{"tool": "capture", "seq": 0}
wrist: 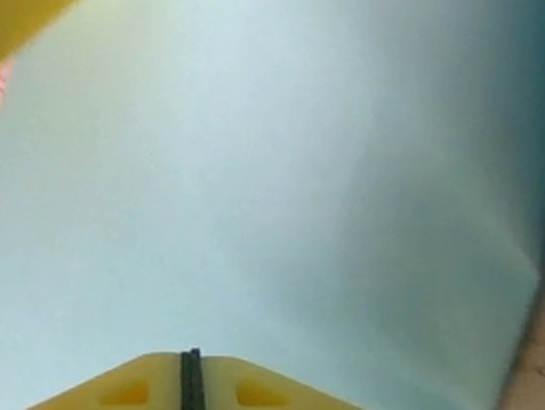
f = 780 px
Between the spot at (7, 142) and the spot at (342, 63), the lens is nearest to the spot at (342, 63).
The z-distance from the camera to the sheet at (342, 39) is 9 cm.
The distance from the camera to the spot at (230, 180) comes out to 12 cm.
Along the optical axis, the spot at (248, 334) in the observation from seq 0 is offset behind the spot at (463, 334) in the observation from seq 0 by 3 cm.
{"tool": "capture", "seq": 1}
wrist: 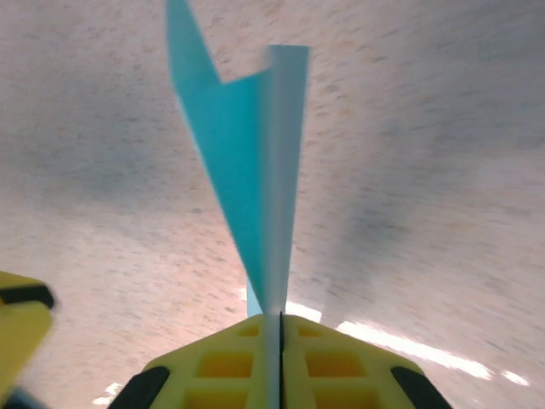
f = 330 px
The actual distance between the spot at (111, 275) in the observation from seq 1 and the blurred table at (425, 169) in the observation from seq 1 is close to 26 cm.
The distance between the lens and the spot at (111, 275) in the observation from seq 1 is 29 cm.
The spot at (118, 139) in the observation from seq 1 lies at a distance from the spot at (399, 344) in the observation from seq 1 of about 25 cm.
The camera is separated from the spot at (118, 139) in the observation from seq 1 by 27 cm.
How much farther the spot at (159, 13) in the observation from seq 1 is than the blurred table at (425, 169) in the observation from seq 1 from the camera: 6 cm.
